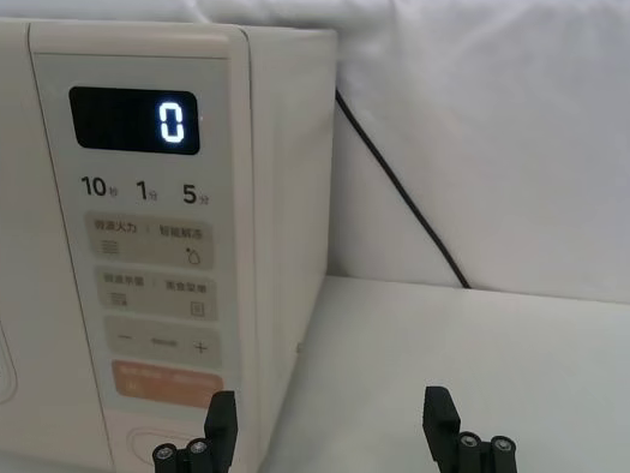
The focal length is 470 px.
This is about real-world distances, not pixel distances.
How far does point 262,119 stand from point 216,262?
62 mm

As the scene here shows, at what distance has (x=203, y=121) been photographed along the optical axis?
170 millimetres

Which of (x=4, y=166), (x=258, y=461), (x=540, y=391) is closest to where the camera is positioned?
(x=4, y=166)

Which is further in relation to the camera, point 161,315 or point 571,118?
point 571,118

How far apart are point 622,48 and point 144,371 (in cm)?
42.9

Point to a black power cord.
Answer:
[401,189]

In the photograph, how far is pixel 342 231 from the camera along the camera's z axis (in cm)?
50.5

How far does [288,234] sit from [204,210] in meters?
0.102

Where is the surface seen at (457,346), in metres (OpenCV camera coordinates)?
(0.126, 0.097, 0.416)

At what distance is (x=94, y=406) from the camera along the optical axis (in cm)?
23.9

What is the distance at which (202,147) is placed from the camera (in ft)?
0.570

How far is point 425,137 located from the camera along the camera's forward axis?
0.447 m

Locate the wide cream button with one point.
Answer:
(149, 443)

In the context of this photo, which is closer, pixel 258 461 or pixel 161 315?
pixel 161 315

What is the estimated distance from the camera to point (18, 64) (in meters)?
0.172

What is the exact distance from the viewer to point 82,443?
0.833 feet

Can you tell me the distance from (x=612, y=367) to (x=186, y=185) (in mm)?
391

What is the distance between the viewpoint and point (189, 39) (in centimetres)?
15.9

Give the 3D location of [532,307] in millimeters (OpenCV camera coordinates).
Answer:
(219, 72, 478)
